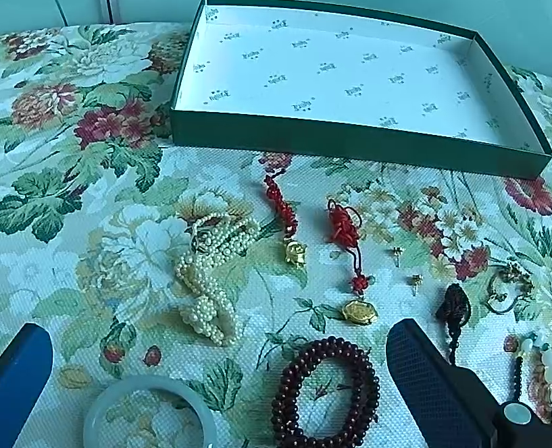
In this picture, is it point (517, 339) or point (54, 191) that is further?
point (54, 191)

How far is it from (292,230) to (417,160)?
12.9 cm

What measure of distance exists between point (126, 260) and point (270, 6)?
32.4cm

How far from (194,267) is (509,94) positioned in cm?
36.4

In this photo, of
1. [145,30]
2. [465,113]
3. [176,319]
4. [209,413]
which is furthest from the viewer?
[145,30]

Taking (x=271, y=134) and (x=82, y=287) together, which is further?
(x=271, y=134)

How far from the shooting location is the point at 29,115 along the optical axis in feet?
1.056

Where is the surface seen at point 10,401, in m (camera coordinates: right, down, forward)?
(-0.062, 0.044, 0.078)

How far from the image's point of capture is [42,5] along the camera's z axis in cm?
42.5

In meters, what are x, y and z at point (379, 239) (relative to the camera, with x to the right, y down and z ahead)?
(0.072, 0.011, 0.281)

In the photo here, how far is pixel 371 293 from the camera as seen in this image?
25.5cm

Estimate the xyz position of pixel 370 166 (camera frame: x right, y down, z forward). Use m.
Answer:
(0.075, -0.044, 0.320)

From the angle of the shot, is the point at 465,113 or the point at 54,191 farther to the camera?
the point at 465,113

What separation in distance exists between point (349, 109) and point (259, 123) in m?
0.106

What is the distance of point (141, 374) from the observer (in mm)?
208

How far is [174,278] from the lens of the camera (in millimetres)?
247

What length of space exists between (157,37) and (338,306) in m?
0.342

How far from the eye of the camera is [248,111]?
0.340 m

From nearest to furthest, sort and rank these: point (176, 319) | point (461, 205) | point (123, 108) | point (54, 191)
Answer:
point (176, 319) < point (54, 191) < point (461, 205) < point (123, 108)

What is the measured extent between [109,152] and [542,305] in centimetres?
35.5

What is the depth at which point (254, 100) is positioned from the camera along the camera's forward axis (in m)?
0.350

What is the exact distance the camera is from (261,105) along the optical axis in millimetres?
345

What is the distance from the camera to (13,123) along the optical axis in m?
0.313
